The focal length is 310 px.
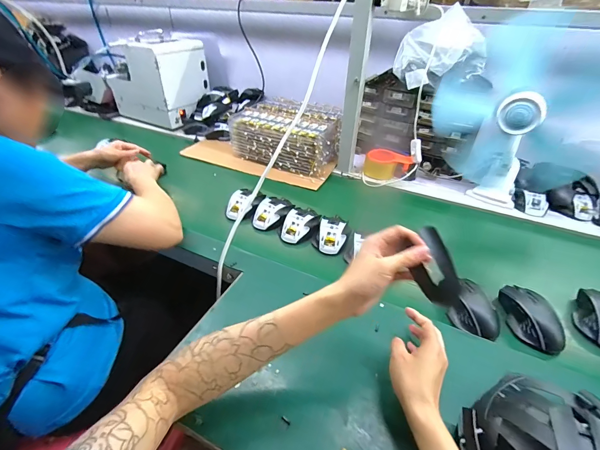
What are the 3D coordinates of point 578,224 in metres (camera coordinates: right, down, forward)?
(0.665, -0.001, 0.740)

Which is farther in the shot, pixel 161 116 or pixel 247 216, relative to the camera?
pixel 161 116

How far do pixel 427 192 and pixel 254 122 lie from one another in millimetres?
529

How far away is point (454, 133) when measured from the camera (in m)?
0.839

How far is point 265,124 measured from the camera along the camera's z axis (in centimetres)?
88.8

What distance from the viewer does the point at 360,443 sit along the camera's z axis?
0.370 metres

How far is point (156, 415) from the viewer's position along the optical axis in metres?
0.301

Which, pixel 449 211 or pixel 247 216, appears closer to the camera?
pixel 247 216

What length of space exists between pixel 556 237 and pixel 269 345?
2.542 ft

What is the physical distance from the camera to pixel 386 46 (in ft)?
3.010

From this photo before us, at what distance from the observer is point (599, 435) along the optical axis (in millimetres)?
307

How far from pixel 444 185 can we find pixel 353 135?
30.0 cm

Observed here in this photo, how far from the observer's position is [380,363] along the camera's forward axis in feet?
1.475

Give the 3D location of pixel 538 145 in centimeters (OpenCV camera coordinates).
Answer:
(68.0, -22.7, 88.4)

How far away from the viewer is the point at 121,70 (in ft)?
3.740

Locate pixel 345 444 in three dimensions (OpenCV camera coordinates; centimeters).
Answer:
(5.4, 26.1, 36.8)

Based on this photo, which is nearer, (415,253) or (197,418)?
(415,253)

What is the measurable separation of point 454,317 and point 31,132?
0.821 metres

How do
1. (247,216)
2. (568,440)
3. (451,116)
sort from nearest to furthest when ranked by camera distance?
(568,440) < (247,216) < (451,116)

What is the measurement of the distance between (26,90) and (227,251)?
43.7 centimetres

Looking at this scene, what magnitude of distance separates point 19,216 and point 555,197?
1100mm

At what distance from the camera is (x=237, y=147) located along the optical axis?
963 millimetres

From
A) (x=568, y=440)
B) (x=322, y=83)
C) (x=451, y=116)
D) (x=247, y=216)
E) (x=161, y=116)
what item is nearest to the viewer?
(x=568, y=440)
